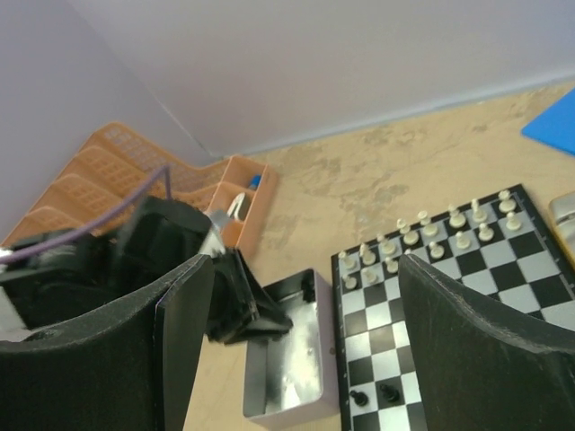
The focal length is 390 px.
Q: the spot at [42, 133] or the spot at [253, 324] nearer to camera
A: the spot at [253, 324]
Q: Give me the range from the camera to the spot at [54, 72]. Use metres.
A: approximately 0.831 m
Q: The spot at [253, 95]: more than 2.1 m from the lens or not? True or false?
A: false
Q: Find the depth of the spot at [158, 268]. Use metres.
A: approximately 0.356 m
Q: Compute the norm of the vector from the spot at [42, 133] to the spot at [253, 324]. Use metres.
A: approximately 0.649 m
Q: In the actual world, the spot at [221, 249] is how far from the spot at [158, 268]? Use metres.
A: approximately 0.084 m
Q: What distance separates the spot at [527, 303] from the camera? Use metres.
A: approximately 0.389 m
